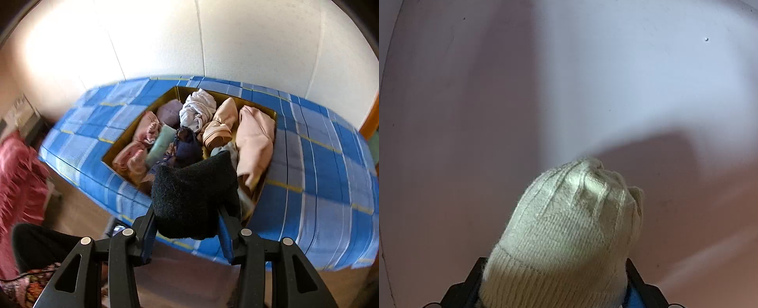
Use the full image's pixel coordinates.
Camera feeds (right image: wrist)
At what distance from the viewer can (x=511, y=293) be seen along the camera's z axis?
0.231ft

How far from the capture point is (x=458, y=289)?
73mm

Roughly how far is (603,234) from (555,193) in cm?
2.2

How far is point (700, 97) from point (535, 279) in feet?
0.466

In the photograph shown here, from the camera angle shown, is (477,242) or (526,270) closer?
(526,270)

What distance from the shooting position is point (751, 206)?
0.434 feet

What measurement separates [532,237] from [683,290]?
0.113m

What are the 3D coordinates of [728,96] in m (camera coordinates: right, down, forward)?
(0.113, -0.046, 0.140)

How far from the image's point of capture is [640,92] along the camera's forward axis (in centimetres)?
13.4

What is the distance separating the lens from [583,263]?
74 millimetres

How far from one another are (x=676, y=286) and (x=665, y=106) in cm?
11.1

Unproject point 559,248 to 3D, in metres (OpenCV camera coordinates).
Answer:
(-0.003, 0.031, 0.075)

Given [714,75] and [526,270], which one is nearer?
[526,270]

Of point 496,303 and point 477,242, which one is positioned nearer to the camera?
point 496,303

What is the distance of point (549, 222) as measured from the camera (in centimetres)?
7.9

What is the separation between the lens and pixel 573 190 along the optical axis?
0.085m

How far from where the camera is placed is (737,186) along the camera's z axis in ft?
0.436

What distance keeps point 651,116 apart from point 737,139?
0.226 ft

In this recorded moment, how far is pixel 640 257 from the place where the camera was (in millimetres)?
123

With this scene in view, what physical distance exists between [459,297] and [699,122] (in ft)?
0.514

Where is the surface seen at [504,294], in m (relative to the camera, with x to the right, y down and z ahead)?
(-0.022, 0.048, 0.071)
